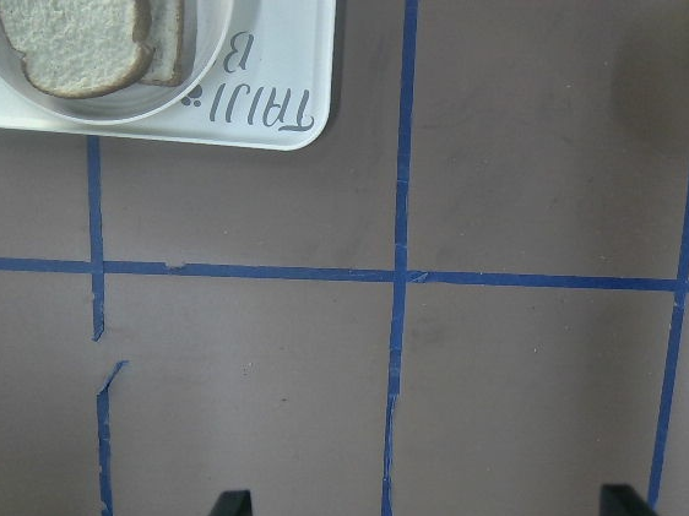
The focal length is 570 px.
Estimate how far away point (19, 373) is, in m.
0.47
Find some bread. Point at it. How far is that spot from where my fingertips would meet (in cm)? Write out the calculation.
Where the fingertips would meet: at (422, 499), depth ≈ 16.0 cm
Bread: at (72, 43), depth ≈ 39.8 cm
Forward = object depth - fingertip depth = 39.8 - 16.0 = 23.8 cm
Right of the fingertips ≈ -22.8 cm
Down from the fingertips ≈ -23.4 cm
Straight-line distance = √(forward² + right² + down²) = √(23.8² + (-22.8)² + (-23.4)²) = 40.4 cm
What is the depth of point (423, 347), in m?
0.48
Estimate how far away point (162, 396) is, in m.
0.48
